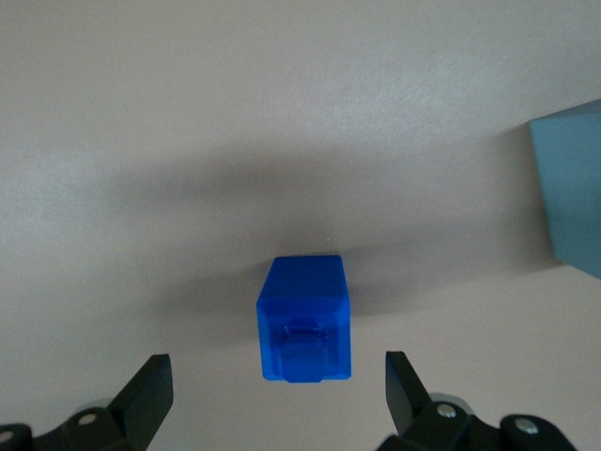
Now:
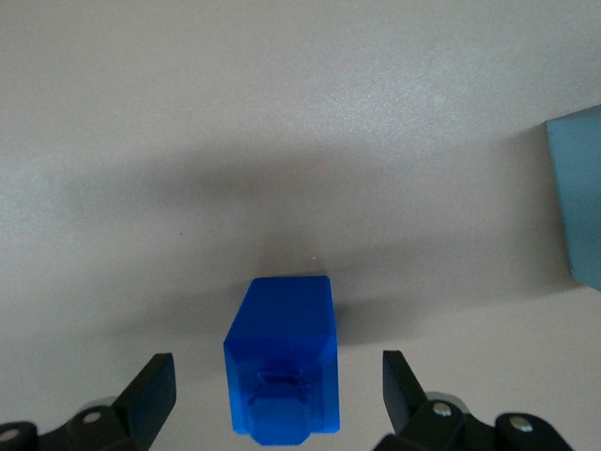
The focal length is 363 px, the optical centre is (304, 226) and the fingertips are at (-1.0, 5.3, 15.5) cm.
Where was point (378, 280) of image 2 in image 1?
[384, 259]
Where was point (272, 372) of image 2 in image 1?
[297, 326]
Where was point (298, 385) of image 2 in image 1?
[318, 335]
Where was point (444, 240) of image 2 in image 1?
[441, 224]
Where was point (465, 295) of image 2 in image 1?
[460, 273]
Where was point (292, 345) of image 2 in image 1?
[313, 304]
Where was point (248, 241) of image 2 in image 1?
[271, 224]
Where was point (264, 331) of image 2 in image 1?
[289, 294]
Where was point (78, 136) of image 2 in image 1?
[126, 134]
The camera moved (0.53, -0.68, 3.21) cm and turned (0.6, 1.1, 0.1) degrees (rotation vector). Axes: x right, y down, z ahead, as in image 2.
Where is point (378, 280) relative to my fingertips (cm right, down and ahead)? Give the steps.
In image 1: (384, 259)
Lens distortion: small
Without the rotation = (384, 259) rotated by (-0.6, -1.1, -0.1) degrees = (377, 263)
Shift in y = 263 − 280 = -17 px
Pixels from centre = 263 − 226 = 37 px
Depth = (focal length × move down − pixels from centre × move ahead) / shift = (363 × (-0.68) − 37 × 3.21) / (-17) = (-246.84 − 118.77) / (-17) = -365.61 / (-17) = 21.5 cm
Right of the camera = (x − centre x) × depth / focal length = (378 − 304) × 21.5 / 363 = 4.4 cm
Down from the camera = (y − centre y) × depth / focal length = (280 − 226) × 21.5 / 363 = 3.2 cm
From the fingertips = (right, down, depth) − fingertips = (4.4, 3.2, 21.5) − (-1.0, 5.3, 15.5) = (5.4, -2.1, 6.0) cm
Would the fingertips close on that exact spot? no
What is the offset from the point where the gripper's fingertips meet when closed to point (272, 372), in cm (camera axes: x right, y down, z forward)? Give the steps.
In image 1: (297, 326)
Lens distortion: small
Without the rotation = (297, 326) rotated by (-0.6, -1.1, -0.1) degrees = (290, 330)
Shift in y = 330 − 372 = -42 px
Pixels from centre = 330 − 226 = 104 px
Depth = (focal length × move down − pixels from centre × move ahead) / shift = (363 × (-0.68) − 104 × 3.21) / (-42) = (-246.84 − 333.84) / (-42) = -580.68 / (-42) = 13.8 cm
Right of the camera = (x − centre x) × depth / focal length = (272 − 304) × 13.8 / 363 = -1.2 cm
Down from the camera = (y − centre y) × depth / focal length = (372 − 226) × 13.8 / 363 = 5.6 cm
From the fingertips = (right, down, depth) − fingertips = (-1.2, 5.6, 13.8) − (-1.0, 5.3, 15.5) = (-0.2, 0.3, -1.7) cm
Would the fingertips close on that exact spot? yes
